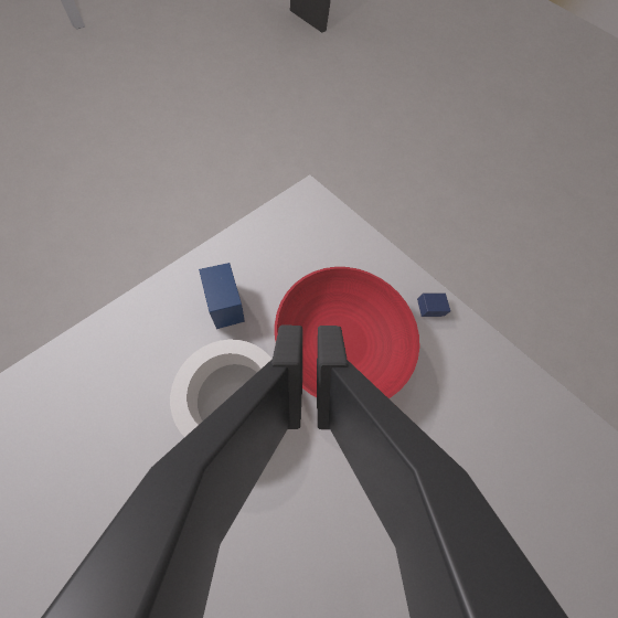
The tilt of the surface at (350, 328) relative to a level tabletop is 0 deg.
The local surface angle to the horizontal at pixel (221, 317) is 90 deg.
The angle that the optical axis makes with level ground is 65 deg.
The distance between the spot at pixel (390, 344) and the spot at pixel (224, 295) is 204 mm.
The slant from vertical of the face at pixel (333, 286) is 39 deg.
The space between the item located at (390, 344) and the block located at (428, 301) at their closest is 47 mm.
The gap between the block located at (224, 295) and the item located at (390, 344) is 38 mm.
